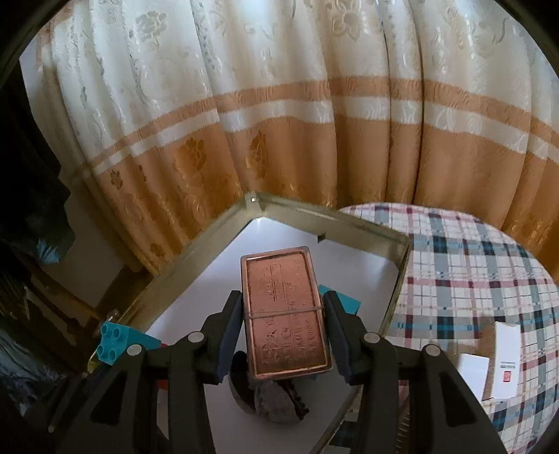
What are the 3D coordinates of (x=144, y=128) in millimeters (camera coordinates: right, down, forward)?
(-342, -278, 397)

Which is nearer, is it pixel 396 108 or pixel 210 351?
pixel 210 351

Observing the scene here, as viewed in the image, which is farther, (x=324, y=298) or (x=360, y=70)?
(x=360, y=70)

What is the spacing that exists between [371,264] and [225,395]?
0.616ft

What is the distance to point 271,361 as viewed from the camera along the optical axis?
9.4 cm

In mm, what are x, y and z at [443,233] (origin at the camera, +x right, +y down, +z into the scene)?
(209, -9, 220)

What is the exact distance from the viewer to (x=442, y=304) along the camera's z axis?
6.64 inches

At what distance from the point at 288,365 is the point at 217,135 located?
0.471 m

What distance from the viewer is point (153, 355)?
66 mm

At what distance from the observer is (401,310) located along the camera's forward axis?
0.179m

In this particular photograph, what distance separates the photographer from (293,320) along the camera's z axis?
0.348ft

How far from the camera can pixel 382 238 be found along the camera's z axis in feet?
0.637

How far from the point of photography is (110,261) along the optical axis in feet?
3.256

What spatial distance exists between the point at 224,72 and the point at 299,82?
0.113 meters

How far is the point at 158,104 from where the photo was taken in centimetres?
31.8

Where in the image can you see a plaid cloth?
[472,272]

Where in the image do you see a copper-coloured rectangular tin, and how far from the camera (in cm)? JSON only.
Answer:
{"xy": [285, 314], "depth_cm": 10.8}

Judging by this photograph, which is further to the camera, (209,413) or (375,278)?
(375,278)

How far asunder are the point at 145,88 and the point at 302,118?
32.6 centimetres
